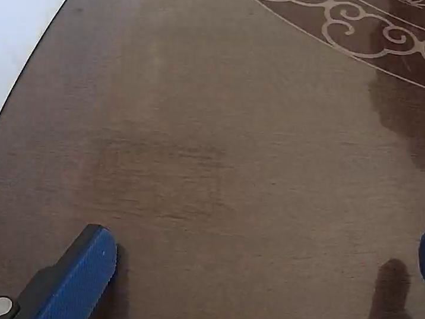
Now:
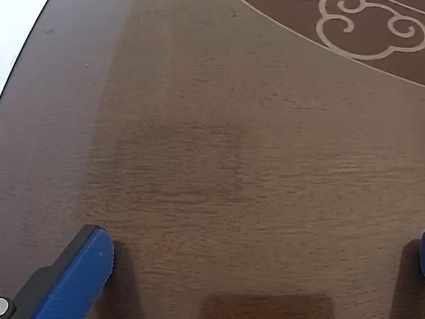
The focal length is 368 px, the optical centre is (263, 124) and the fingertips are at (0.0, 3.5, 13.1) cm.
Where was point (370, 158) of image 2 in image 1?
[363, 144]
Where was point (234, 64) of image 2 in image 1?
[251, 51]
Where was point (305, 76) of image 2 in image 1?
[312, 66]
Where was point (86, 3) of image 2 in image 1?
out of view
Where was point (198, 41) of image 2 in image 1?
[219, 31]
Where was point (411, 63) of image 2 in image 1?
[402, 64]
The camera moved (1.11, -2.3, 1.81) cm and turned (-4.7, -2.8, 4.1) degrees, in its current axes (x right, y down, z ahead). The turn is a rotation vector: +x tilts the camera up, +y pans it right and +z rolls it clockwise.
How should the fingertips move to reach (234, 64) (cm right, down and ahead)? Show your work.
In image 1: (251, 51)
Lens distortion: small
Corrected for the turn = (251, 51) rotated by (4.7, 2.8, -4.1) degrees = (263, 20)
Shift in y = 20 - 64 = -44 px
Pixels from centre = 20 - 124 = -104 px
Depth = (focal length * move down - pixels from centre * move ahead) / shift = (368 * (-2.3) - (-104) * 1.81) / (-44) = (-846.4 - (-188.24)) / (-44) = -658.16 / (-44) = 15.0 cm
Right of the camera = (x - centre x) * depth / focal length = (234 - 263) * 15.0 / 368 = -1.2 cm
Down from the camera = (y - centre y) * depth / focal length = (64 - 124) * 15.0 / 368 = -2.4 cm
From the fingertips = (right, down, depth) - fingertips = (-1.2, -2.4, 15.0) - (0.0, 3.5, 13.1) = (-1.2, -5.9, 1.9) cm
Between the fingers? no
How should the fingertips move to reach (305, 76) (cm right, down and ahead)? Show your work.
In image 1: (312, 66)
Lens distortion: small
Corrected for the turn = (312, 66) rotated by (4.7, 2.8, -4.1) degrees = (326, 30)
Shift in y = 30 - 76 = -46 px
Pixels from centre = 30 - 124 = -94 px
Depth = (focal length * move down - pixels from centre * move ahead) / shift = (368 * (-2.3) - (-94) * 1.81) / (-46) = (-846.4 - (-170.14)) / (-46) = -676.26 / (-46) = 14.7 cm
Right of the camera = (x - centre x) * depth / focal length = (305 - 263) * 14.7 / 368 = 1.7 cm
Down from the camera = (y - centre y) * depth / focal length = (76 - 124) * 14.7 / 368 = -1.9 cm
From the fingertips = (right, down, depth) - fingertips = (1.7, -1.9, 14.7) - (0.0, 3.5, 13.1) = (1.7, -5.4, 1.6) cm
Between the fingers? no
